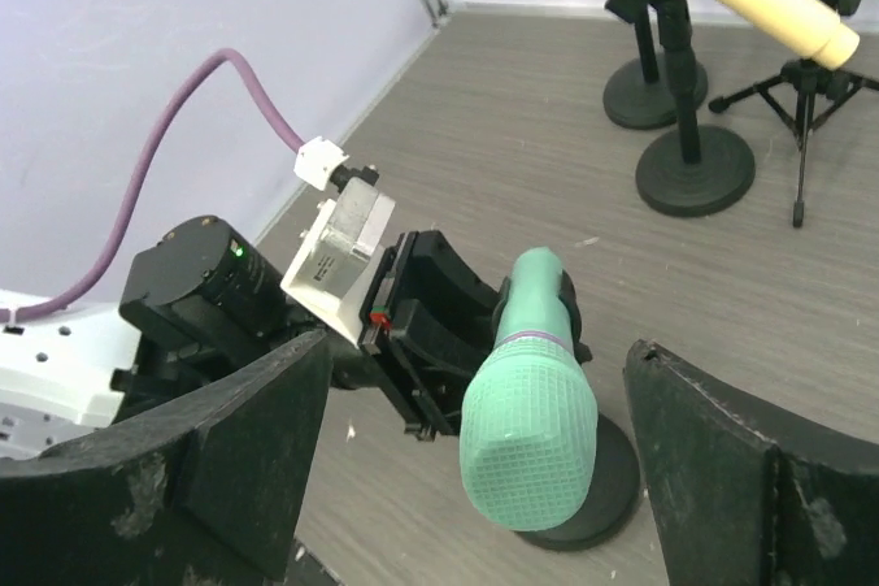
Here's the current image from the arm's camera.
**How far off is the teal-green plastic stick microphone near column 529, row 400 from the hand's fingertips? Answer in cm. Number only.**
2.5

